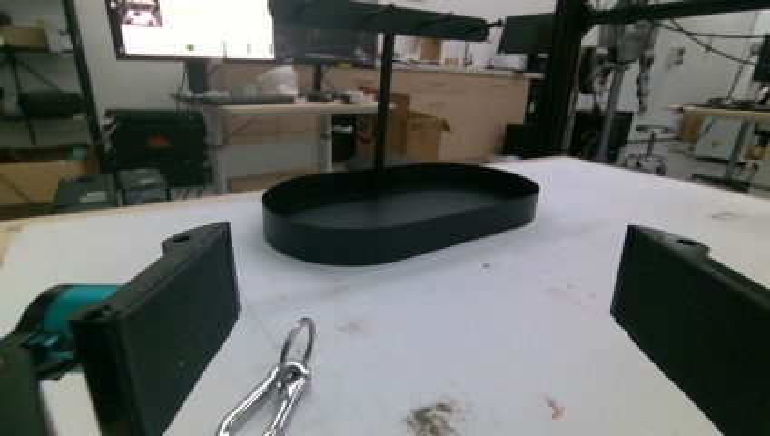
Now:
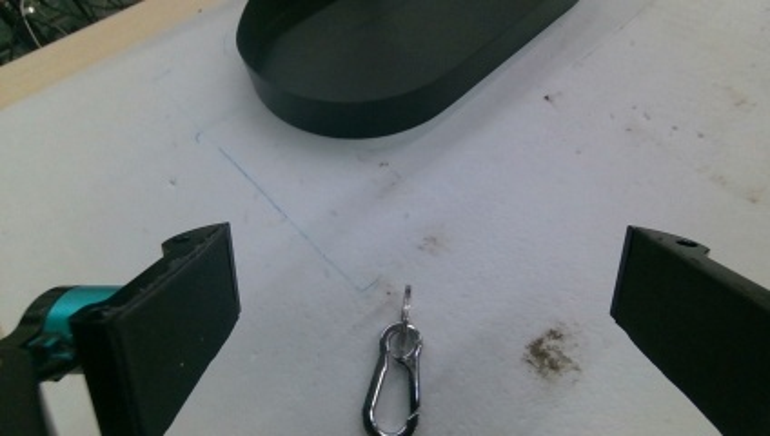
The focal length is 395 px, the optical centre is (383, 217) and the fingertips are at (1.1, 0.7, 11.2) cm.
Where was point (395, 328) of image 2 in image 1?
[288, 369]
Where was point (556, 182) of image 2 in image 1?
[478, 310]
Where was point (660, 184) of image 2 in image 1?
[573, 324]
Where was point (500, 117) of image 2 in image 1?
[443, 270]
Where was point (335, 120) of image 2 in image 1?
[311, 245]
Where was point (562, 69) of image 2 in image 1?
[502, 253]
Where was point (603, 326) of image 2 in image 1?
[497, 410]
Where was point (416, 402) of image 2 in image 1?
[279, 428]
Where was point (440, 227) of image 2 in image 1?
[365, 320]
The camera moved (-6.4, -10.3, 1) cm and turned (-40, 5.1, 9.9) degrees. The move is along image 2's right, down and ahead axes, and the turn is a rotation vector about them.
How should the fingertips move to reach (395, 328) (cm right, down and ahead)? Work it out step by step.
In image 1: (288, 369)
Lens distortion: small
Corrected for the turn = (288, 369) rotated by (40, -5.1, -9.9) degrees = (255, 101)
Disparity in y = 101 - 328 = -227 px
Pixels from centre = 101 - 217 = -116 px
Depth = (focal length × move down - pixels from centre × move ahead) / disparity = (395 × (-10.3) - (-116) × 1) / (-227) = (-4068.5 - (-116)) / (-227) = -3952.5 / (-227) = 17.4 cm
Right of the camera = (x - centre x) × depth / focal length = (395 - 383) × 17.4 / 395 = 0.5 cm
Down from the camera = (y - centre y) × depth / focal length = (328 - 217) × 17.4 / 395 = 4.9 cm
Offset = (right, down, depth) - fingertips = (0.5, 4.9, 17.4) - (1.1, 0.7, 11.2) = (-0.6, 4.2, 6.2) cm
Is that point where the fingertips would close? no
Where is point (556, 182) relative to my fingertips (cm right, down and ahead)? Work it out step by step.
In image 1: (478, 310)
Lens distortion: small
Corrected for the turn = (478, 310) rotated by (40, -5.1, -9.9) degrees = (438, 3)
Disparity in y = 3 - 182 = -179 px
Pixels from centre = 3 - 217 = -214 px
Depth = (focal length × move down - pixels from centre × move ahead) / disparity = (395 × (-10.3) - (-214) × 1) / (-179) = (-4068.5 - (-214)) / (-179) = -3854.5 / (-179) = 21.5 cm
Right of the camera = (x - centre x) × depth / focal length = (556 - 383) × 21.5 / 395 = 9.4 cm
Down from the camera = (y - centre y) × depth / focal length = (182 - 217) × 21.5 / 395 = -1.9 cm
Offset = (right, down, depth) - fingertips = (9.4, -1.9, 21.5) - (1.1, 0.7, 11.2) = (8.3, -2.6, 10.3) cm
Is that point where the fingertips would close? no
